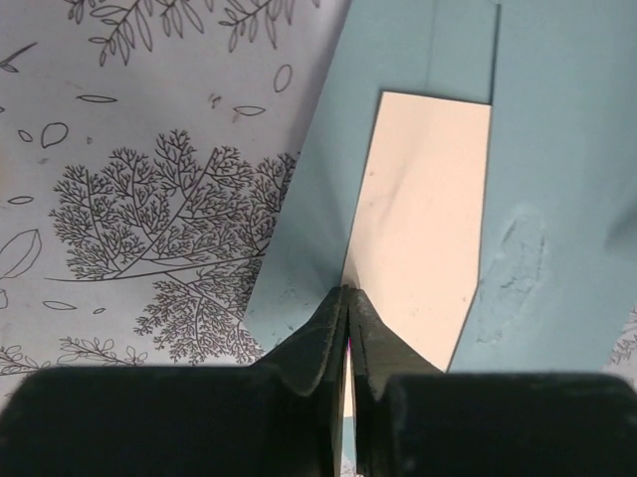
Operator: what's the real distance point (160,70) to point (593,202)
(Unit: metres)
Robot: around 0.148 m
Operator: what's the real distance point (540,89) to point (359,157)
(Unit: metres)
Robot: around 0.058 m
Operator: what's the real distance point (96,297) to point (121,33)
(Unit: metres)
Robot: around 0.081 m
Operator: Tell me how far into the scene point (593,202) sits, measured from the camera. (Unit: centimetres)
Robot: around 14.8 cm
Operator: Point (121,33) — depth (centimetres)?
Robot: around 10.3 cm
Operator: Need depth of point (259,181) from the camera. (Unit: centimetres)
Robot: around 12.7 cm
